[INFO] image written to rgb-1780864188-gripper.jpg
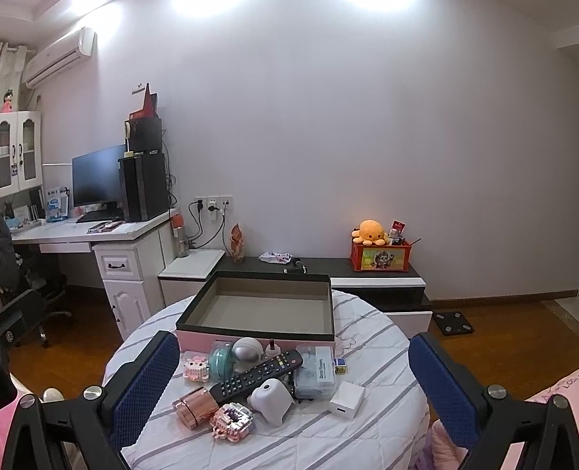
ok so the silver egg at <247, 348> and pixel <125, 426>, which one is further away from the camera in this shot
Of the silver egg at <247, 348> and pixel <125, 426>, the one with the larger depth is the silver egg at <247, 348>.
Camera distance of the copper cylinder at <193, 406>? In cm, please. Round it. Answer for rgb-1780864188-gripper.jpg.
The camera sees the copper cylinder at <193, 406> at a depth of 29 cm.
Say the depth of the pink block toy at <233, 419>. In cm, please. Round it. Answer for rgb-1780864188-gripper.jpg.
The estimated depth of the pink block toy at <233, 419> from the camera is 30 cm.
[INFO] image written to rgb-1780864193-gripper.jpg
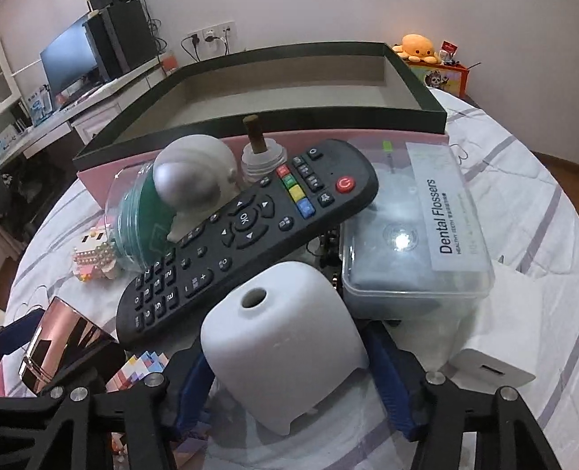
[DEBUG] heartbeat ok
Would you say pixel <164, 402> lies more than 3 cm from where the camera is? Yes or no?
Yes
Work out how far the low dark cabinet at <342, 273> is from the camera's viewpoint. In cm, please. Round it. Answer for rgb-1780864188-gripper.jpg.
The camera's distance to the low dark cabinet at <342, 273> comes out to 151 cm.
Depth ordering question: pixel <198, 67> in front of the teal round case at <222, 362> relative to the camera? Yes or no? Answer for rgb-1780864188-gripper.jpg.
No
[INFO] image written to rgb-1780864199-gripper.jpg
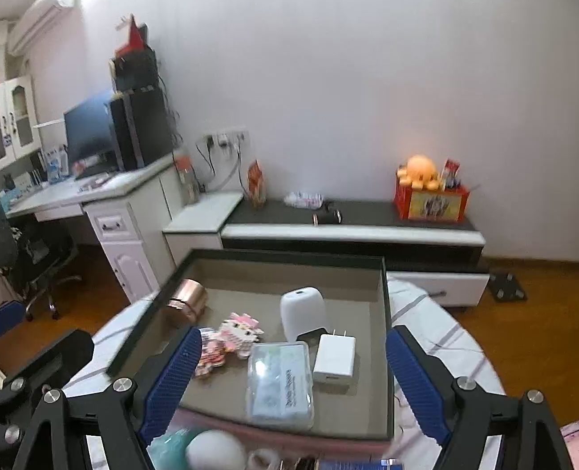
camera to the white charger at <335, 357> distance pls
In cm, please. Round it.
Seen from the camera, the white charger at <335, 357> lies at a depth of 26 cm.
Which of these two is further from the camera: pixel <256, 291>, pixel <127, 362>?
Of pixel <256, 291> and pixel <127, 362>, the one farther from the camera is pixel <256, 291>.
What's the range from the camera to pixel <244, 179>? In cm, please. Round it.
The distance between the lens and pixel <244, 179> is 145 cm.
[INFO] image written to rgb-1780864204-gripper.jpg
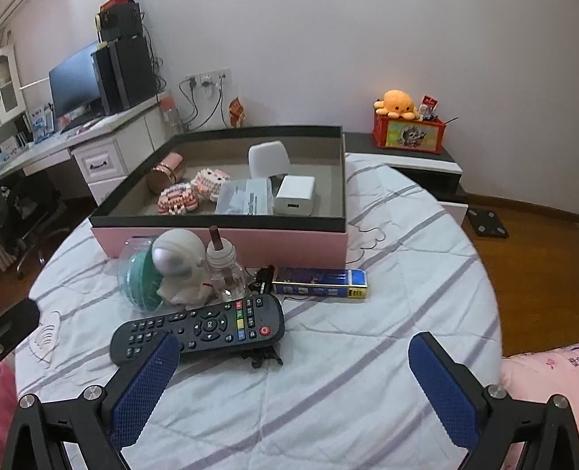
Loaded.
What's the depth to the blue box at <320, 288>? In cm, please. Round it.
Along the camera's viewing axis, the blue box at <320, 288> is 22 cm out.
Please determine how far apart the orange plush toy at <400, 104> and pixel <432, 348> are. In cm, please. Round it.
Measured in 3D, the distance from the orange plush toy at <400, 104> to pixel <432, 348> is 125 cm.
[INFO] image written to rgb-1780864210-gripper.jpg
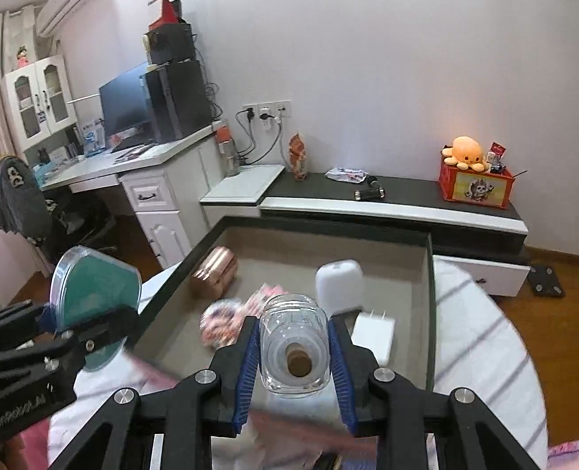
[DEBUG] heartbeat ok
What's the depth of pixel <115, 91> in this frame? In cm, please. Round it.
Measured from the camera, pixel <115, 91> is 127 cm away.
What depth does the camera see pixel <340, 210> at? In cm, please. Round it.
The estimated depth of pixel <340, 210> from the camera is 107 cm.
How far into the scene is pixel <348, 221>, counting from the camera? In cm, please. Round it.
The photo places pixel <348, 221> at a depth of 108 cm.
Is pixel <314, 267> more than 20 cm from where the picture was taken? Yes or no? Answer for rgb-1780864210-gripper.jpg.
Yes
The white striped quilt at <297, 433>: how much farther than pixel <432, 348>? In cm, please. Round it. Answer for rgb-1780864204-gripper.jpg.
The range offset of the white striped quilt at <297, 433> beyond pixel <432, 348> is 5 cm.
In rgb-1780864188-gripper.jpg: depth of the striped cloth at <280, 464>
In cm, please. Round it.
The depth of the striped cloth at <280, 464> is 24 cm.
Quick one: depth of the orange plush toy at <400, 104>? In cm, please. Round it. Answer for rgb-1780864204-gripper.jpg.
The orange plush toy at <400, 104> has a depth from the camera of 106 cm.
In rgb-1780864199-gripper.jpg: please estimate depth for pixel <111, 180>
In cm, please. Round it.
Pixel <111, 180> has a depth from the camera of 105 cm.
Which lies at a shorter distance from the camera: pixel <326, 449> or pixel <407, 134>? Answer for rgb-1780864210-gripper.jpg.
When pixel <326, 449> and pixel <407, 134> are compared by distance to the camera, the closer is pixel <326, 449>.
